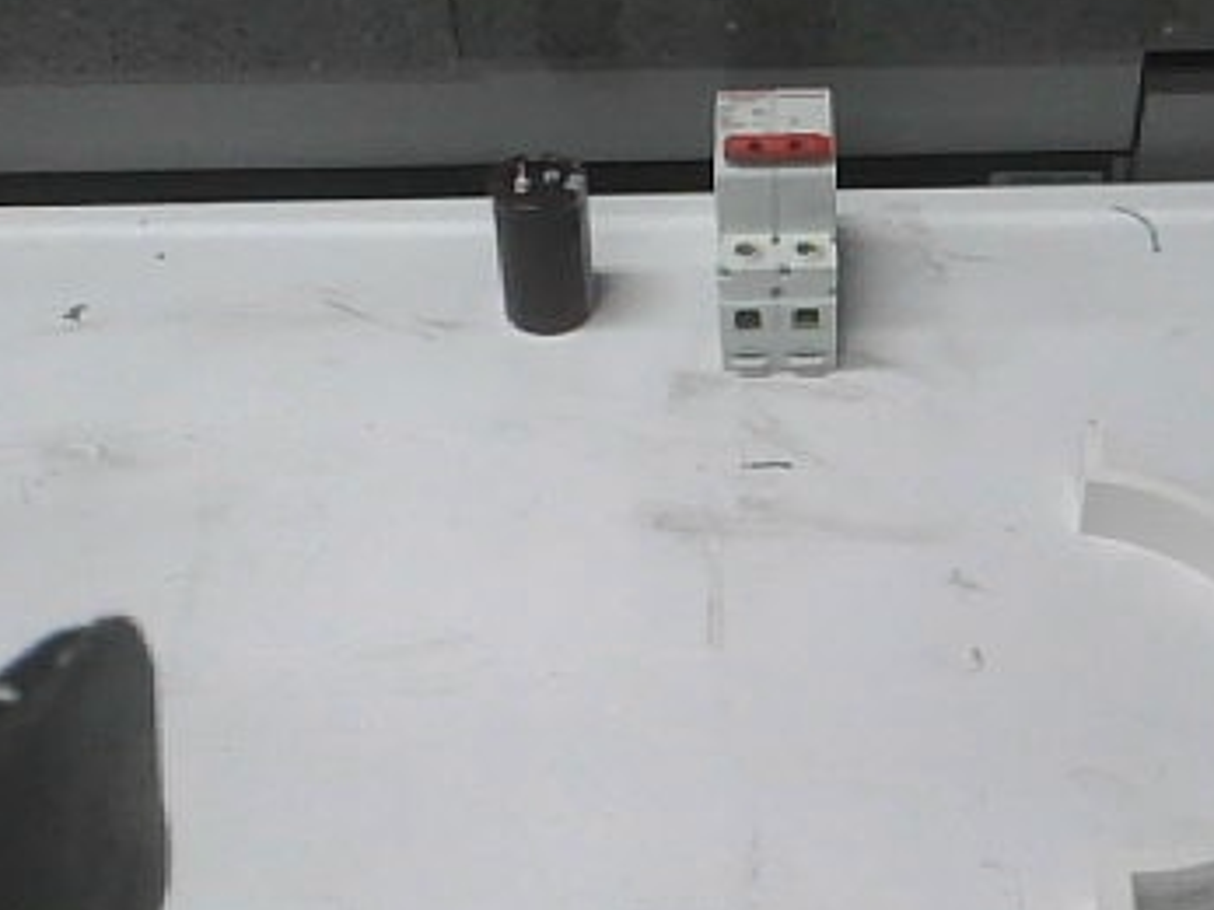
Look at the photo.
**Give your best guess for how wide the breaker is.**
3.4 cm

